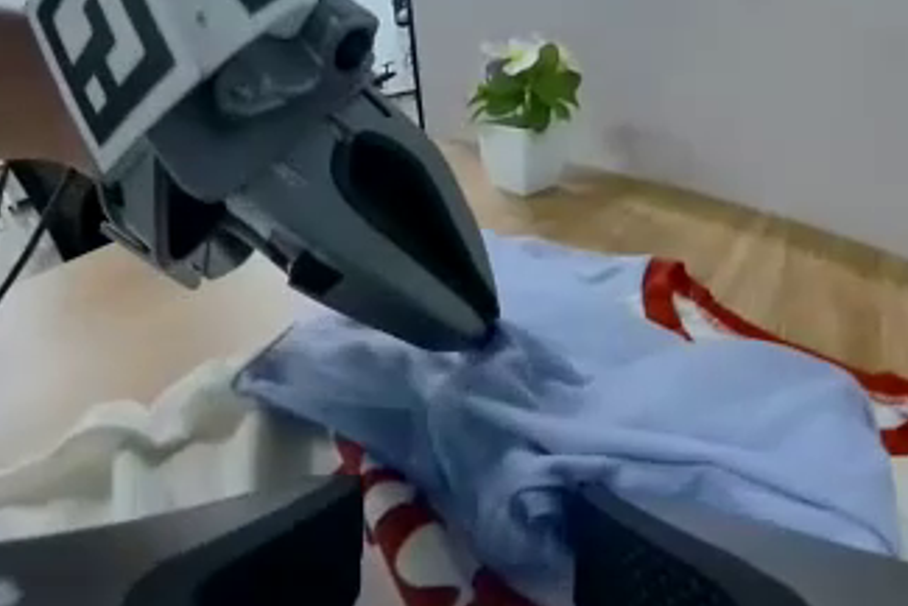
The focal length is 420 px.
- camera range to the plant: 12.9 inches
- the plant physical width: 3.3 inches
